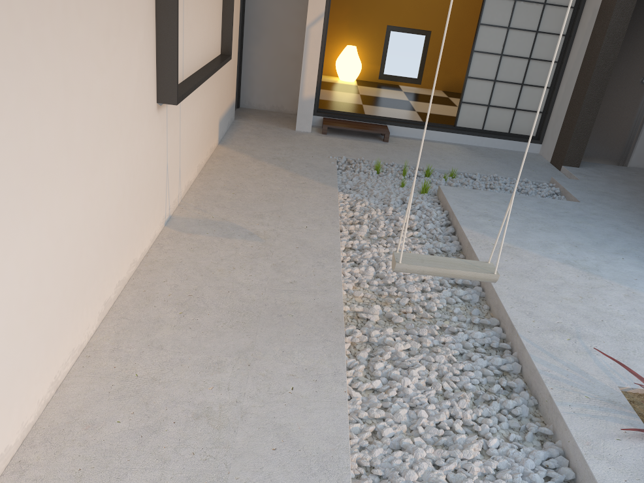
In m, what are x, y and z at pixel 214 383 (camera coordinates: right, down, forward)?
(-0.42, 0.55, 2.21)

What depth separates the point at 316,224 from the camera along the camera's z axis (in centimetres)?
385

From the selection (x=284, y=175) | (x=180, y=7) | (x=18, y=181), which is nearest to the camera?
(x=18, y=181)

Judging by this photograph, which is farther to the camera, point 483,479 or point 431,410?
point 431,410

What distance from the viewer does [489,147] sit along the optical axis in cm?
655

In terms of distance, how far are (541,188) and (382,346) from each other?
3.18 metres

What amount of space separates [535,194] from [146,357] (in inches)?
156

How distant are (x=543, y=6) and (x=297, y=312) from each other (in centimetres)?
488

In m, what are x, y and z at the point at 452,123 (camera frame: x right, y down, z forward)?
(1.51, -1.37, 6.86)

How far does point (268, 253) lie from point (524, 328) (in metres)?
1.45

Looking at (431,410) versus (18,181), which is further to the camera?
(431,410)

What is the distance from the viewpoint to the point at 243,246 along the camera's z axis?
11.1 feet

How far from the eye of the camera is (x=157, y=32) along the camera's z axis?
116 inches

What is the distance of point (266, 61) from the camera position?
21.8 feet

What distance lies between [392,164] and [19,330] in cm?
410

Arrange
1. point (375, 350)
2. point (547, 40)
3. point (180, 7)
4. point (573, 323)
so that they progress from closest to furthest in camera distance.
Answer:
point (375, 350), point (573, 323), point (180, 7), point (547, 40)

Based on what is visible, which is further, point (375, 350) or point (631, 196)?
point (631, 196)

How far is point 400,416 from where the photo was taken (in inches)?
86.7

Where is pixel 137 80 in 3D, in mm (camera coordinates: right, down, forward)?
(-849, -736, 2722)

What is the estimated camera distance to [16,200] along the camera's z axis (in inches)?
65.6

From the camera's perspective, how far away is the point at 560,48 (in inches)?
246

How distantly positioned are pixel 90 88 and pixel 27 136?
1.71ft

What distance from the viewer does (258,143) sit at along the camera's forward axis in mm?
5514
